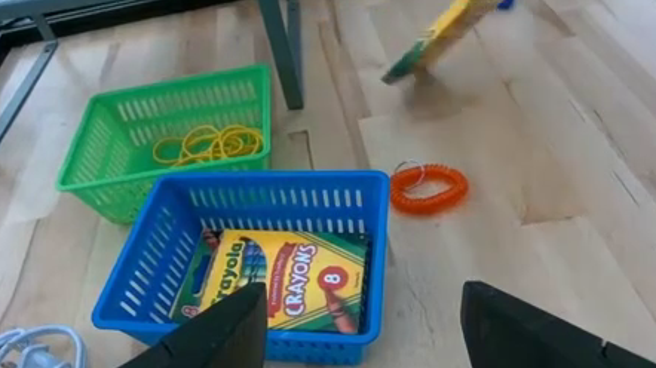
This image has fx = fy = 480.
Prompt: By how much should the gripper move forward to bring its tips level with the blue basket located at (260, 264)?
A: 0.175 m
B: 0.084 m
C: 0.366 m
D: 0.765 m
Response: A

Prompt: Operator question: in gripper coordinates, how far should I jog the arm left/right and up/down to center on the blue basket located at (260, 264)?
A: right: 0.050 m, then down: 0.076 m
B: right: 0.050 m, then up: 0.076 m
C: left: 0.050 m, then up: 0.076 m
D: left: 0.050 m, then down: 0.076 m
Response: D

